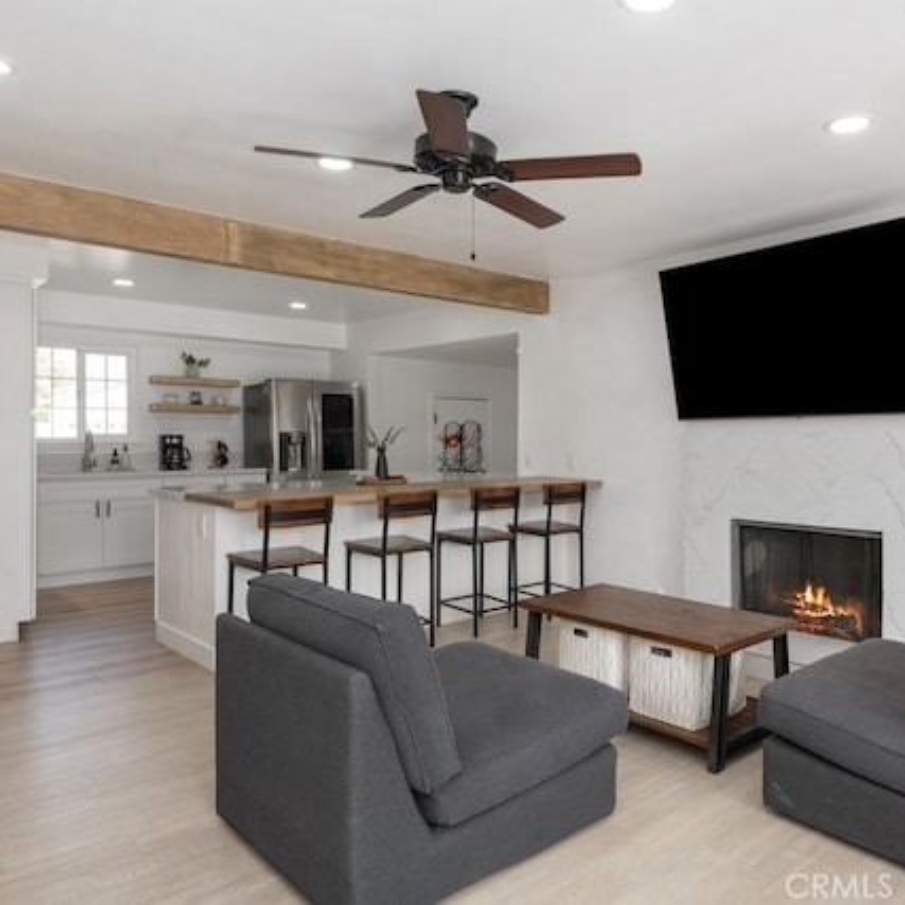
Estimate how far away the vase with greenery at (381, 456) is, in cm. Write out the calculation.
Edge pixels: (387, 427), (387, 480)
Real size: about 37.4 cm
Size in the image = 480 - 427 = 53 px
Focal length: about 780 px
Distance = focal length * real size / size in the image = 780 * 37.4 / 53 = 550.4 cm
